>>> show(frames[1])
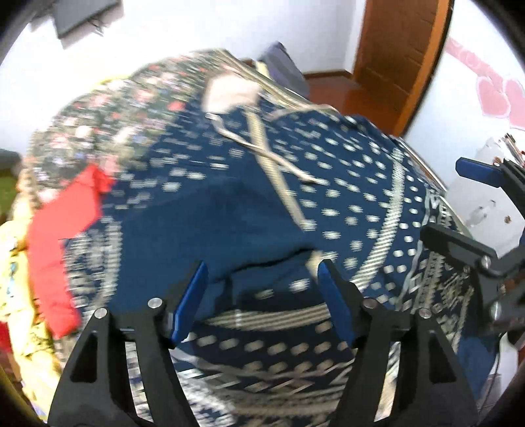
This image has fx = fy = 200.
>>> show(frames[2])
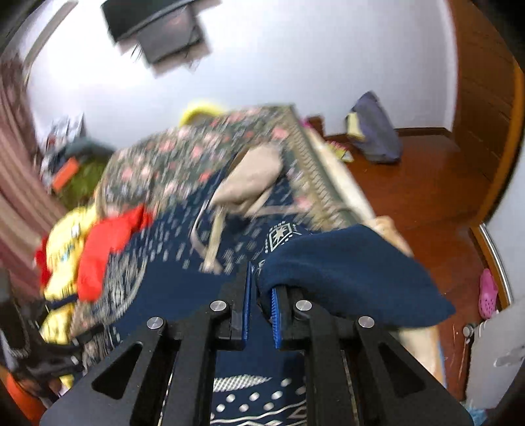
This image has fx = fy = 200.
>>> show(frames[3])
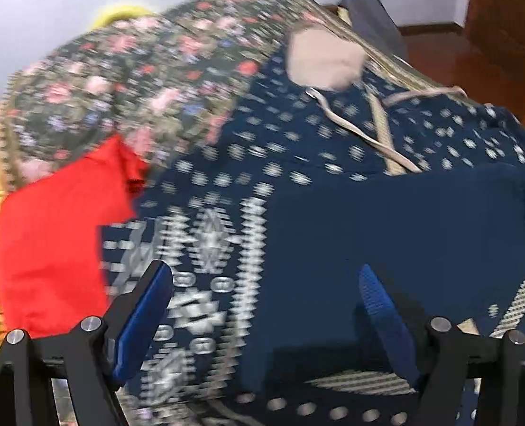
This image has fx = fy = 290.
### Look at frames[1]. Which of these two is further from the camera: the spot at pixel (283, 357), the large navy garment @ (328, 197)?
The large navy garment @ (328, 197).

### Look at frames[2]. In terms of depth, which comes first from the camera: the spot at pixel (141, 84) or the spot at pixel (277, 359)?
The spot at pixel (277, 359).

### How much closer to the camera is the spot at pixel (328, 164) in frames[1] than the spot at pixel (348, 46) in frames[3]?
12.6cm.

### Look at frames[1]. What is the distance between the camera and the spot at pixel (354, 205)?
About 21.1cm.

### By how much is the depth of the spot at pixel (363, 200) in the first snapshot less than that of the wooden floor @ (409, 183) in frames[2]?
71.6cm.

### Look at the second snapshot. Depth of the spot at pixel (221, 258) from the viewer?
About 27.7cm.

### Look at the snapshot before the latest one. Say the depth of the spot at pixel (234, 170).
About 45.1cm.

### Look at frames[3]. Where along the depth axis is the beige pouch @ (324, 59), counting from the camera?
About 34.5cm.

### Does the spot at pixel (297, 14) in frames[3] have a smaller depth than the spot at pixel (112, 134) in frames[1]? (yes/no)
No.

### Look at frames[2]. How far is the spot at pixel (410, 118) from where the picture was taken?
About 113.6cm.

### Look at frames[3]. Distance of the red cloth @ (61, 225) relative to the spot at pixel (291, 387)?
About 28.1cm.

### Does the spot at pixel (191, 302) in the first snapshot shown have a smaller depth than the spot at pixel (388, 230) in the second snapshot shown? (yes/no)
Yes.

